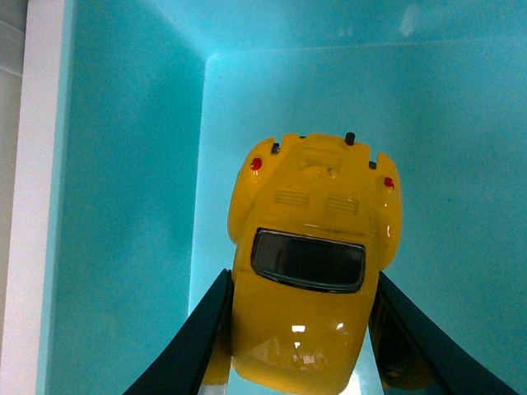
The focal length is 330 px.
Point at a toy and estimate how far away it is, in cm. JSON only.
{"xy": [315, 211], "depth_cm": 7.8}
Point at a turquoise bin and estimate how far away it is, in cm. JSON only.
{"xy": [179, 84], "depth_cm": 18.3}
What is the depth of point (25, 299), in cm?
24.5
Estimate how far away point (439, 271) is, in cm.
17.4
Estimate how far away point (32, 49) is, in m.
0.26
